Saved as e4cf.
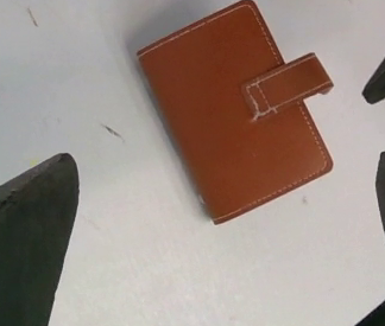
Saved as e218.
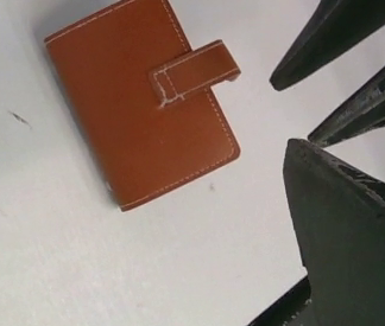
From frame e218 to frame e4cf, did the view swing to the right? no
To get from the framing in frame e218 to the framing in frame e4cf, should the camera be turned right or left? left
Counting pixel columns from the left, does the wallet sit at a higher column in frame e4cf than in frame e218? yes
